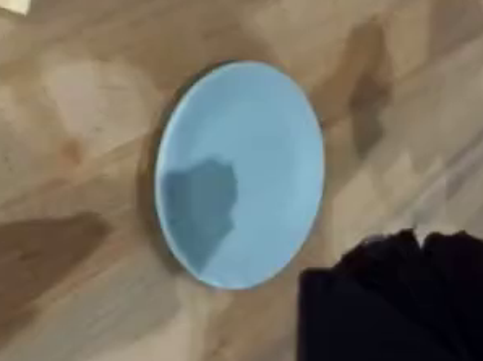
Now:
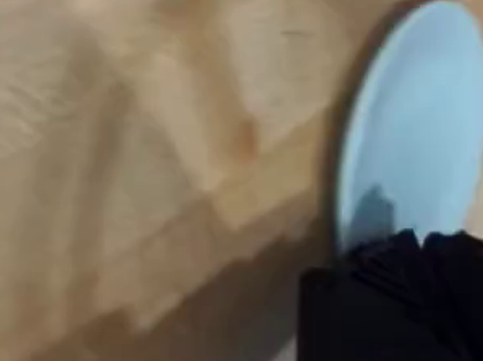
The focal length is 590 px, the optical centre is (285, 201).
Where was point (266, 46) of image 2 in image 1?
[83, 93]
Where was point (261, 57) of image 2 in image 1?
[80, 100]
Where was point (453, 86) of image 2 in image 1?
[277, 123]
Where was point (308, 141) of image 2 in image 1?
[131, 157]
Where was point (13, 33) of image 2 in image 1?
out of view
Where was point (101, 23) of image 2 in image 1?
out of view
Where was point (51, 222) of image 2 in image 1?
out of view
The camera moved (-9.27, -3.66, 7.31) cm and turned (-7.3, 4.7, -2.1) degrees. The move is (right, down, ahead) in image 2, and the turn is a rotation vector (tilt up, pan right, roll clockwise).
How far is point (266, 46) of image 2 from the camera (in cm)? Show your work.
Match in image 1: (83, 93)
Lens distortion: small
Without the rotation = (83, 93) rotated by (7.3, -4.7, 2.1) degrees = (25, -1)
Shift in x = 25 − 266 = -241 px
Pixels from centre = 25 − 285 = -260 px
Depth = (focal length × move right − pixels from centre × move ahead) ÷ shift = (590 × (-9.27) − (-260) × 7.31) ÷ (-241) = (-5469.3 − (-1900.6)) ÷ (-241) = -3568.7 ÷ (-241) = 14.8 cm
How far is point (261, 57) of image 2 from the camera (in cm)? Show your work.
Match in image 1: (80, 100)
Lens distortion: small
Without the rotation = (80, 100) rotated by (7.3, -4.7, 2.1) degrees = (22, 7)
Shift in x = 22 − 261 = -239 px
Pixels from centre = 22 − 285 = -263 px
Depth = (focal length × move right − pixels from centre × move ahead) ÷ shift = (590 × (-9.27) − (-263) × 7.31) ÷ (-239) = (-5469.3 − (-1922.53)) ÷ (-239) = -3546.77 ÷ (-239) = 14.8 cm
